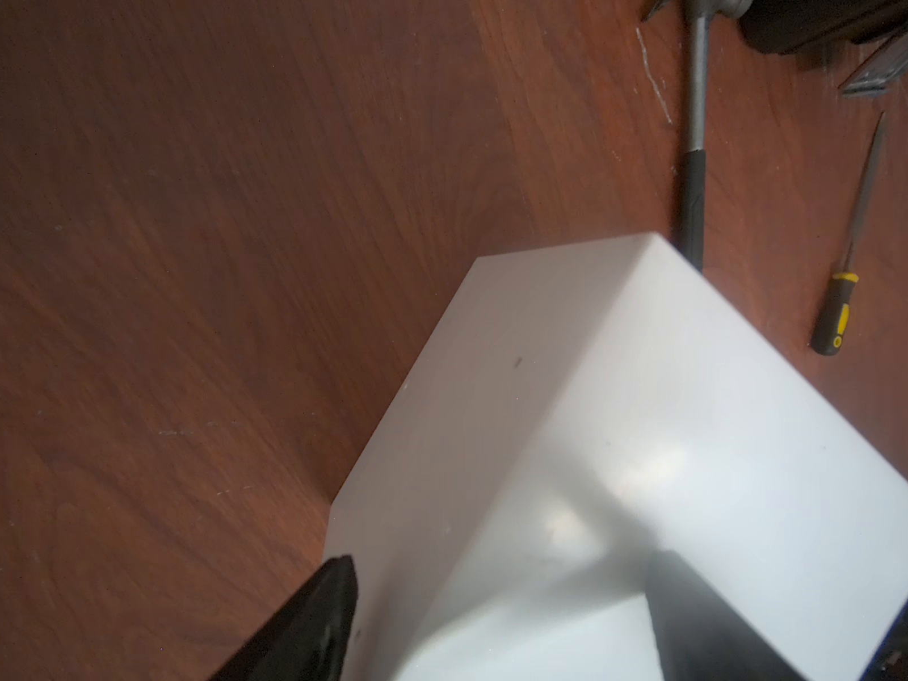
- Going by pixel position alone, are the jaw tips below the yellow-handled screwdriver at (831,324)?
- Yes.
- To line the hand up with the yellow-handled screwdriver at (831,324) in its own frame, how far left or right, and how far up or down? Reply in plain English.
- The sideways and vertical offset from the gripper's axis to the yellow-handled screwdriver at (831,324) is 0.260 m right and 0.035 m down.
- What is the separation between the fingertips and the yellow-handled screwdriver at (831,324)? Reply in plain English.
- The straight-line distance between the gripper tips and the yellow-handled screwdriver at (831,324) is 0.338 m.
